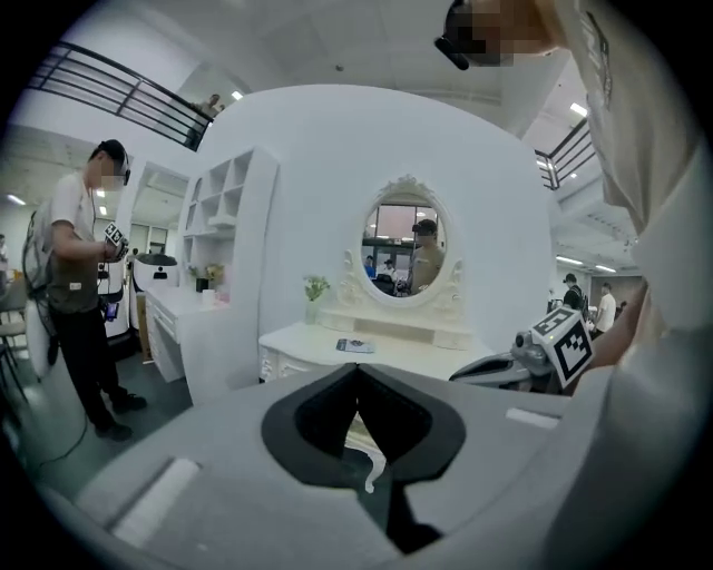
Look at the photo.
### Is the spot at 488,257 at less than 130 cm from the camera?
yep

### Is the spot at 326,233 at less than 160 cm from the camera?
yep

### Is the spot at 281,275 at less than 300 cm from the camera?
yep

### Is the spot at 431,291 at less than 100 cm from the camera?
yep

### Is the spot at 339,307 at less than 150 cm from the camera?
yep

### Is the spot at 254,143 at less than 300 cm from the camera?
yep

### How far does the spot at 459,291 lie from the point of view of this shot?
~83.0 cm

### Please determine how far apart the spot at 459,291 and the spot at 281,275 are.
~115.9 cm

